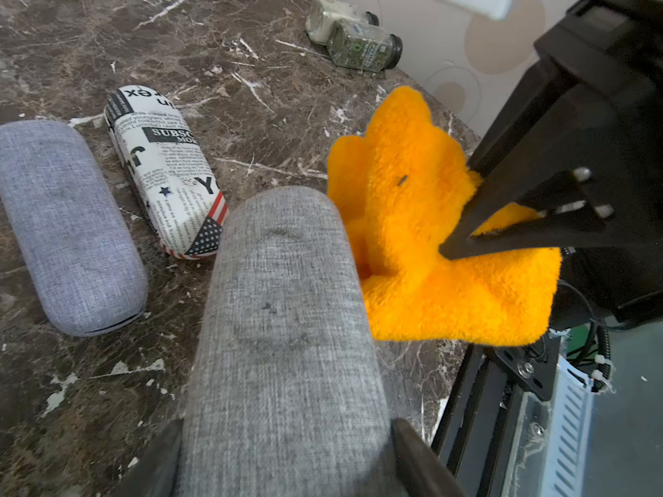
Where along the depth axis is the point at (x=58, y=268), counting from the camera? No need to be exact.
16 cm.

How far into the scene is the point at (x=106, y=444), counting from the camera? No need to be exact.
16 cm.

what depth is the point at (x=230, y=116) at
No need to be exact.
33 cm.

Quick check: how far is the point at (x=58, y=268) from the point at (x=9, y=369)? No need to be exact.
6 cm.

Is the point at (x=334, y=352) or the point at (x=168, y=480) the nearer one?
The point at (x=168, y=480).

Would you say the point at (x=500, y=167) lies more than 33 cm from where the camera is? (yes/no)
No.

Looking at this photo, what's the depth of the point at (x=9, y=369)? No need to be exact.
16 cm.

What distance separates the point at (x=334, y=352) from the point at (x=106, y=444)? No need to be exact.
17 cm.

